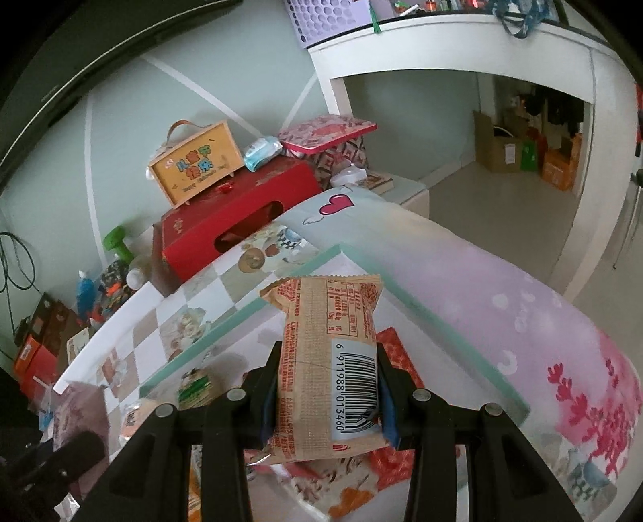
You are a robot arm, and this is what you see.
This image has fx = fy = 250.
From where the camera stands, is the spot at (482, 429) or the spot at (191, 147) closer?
the spot at (482, 429)
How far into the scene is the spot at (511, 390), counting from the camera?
~4.7 inches
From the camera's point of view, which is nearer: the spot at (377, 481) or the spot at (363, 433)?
the spot at (363, 433)
